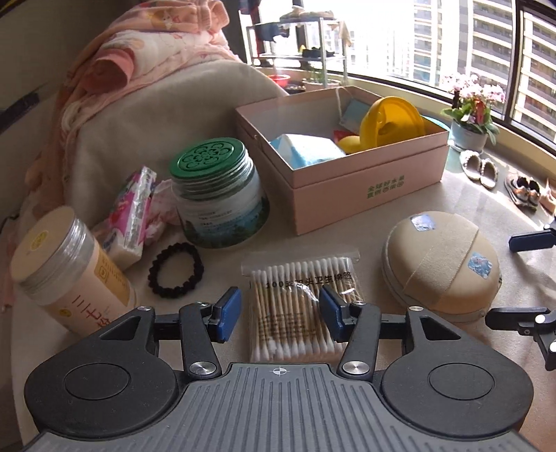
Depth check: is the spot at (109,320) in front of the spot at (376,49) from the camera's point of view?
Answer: yep
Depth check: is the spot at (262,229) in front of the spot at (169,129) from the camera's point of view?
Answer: yep
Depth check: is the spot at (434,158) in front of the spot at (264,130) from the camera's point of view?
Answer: yep
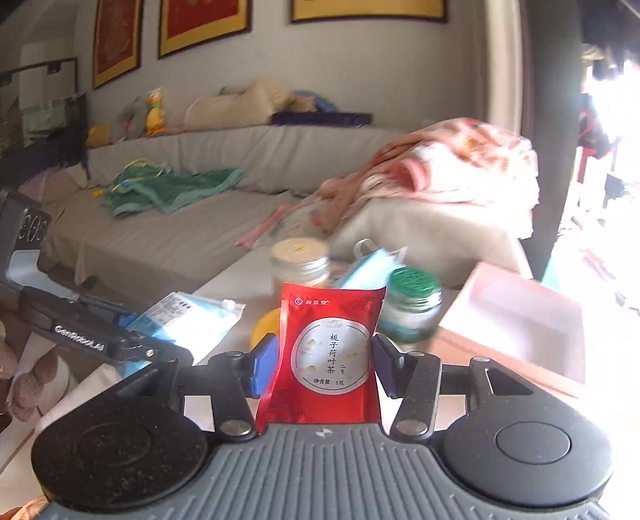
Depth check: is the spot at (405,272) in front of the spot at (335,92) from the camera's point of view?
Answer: yep
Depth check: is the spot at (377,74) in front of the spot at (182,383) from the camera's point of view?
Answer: nope
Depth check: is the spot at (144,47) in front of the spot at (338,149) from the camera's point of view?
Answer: nope
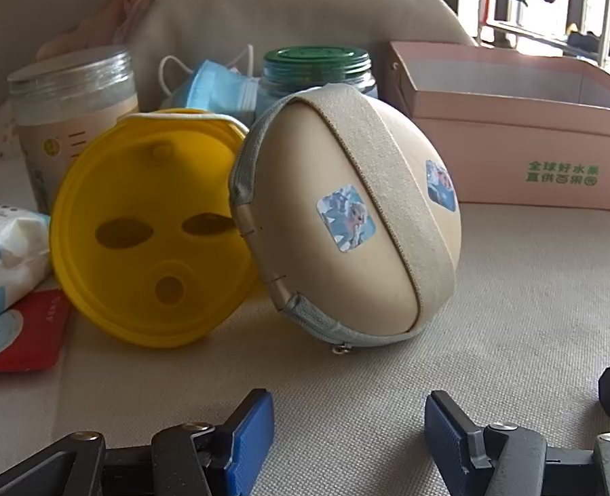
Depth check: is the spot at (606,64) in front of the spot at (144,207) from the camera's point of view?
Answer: nope
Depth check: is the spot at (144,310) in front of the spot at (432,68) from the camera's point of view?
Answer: yep
